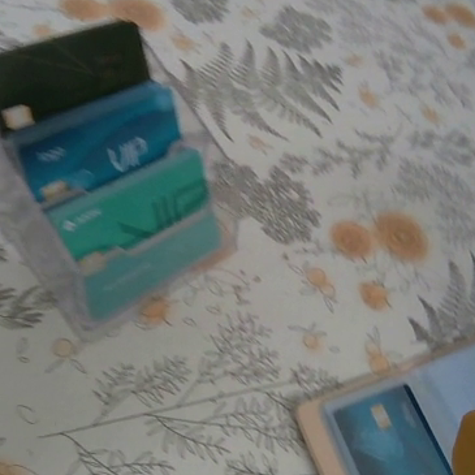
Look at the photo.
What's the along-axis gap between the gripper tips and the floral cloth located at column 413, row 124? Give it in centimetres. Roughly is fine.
35 centimetres.
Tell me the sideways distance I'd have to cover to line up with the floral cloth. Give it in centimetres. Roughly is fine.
17 centimetres to the right.
